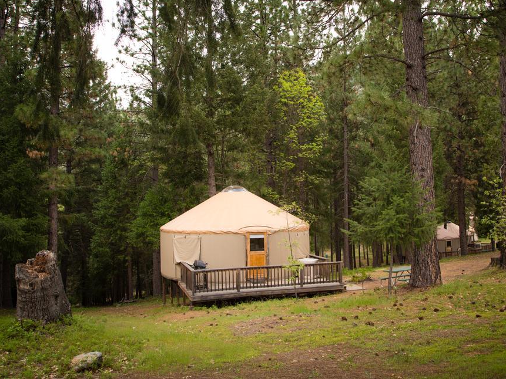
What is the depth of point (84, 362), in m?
5.184
